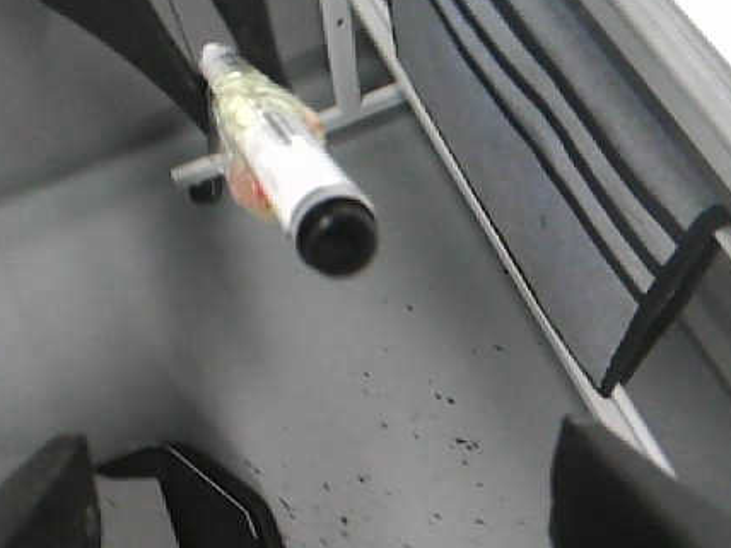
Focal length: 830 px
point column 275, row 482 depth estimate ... 106 centimetres
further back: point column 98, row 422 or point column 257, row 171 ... point column 98, row 422
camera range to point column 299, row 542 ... 103 centimetres
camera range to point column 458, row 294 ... 116 centimetres
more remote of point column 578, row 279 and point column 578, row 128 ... point column 578, row 279
